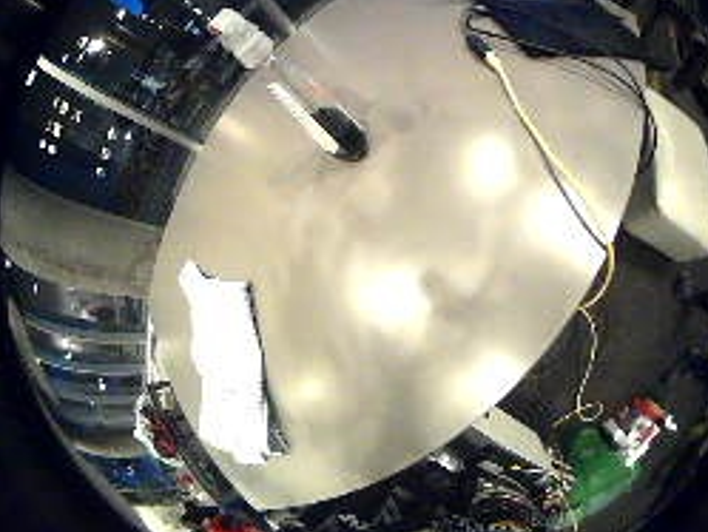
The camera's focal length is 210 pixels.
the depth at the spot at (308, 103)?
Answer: Roughly 17.7 centimeters from the viewpoint.
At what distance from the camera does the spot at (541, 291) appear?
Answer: About 16.1 centimeters.
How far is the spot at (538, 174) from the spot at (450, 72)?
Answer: 20.7 centimeters
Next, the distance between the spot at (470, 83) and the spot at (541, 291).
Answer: About 28.4 centimeters, straight-line.
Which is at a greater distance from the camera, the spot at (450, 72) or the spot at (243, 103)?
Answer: My answer is the spot at (243, 103).
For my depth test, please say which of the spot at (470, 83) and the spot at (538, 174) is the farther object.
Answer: That's the spot at (470, 83).
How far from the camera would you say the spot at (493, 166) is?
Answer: The camera is 18.8 centimeters from the spot at (493, 166).
